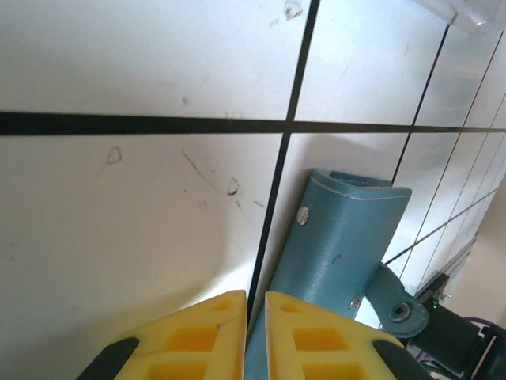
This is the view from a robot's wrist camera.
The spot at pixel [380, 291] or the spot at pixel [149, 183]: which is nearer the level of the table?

The spot at pixel [149, 183].

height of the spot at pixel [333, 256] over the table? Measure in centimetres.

2.0 centimetres.

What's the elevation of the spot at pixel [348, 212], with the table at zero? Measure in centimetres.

2.0 centimetres.

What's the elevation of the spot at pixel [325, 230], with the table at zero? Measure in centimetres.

1.6 centimetres.

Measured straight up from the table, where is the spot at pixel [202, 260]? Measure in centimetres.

0.0 centimetres.

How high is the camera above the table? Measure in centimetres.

6.1 centimetres.

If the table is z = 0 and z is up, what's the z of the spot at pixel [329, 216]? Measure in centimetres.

1.6 centimetres.

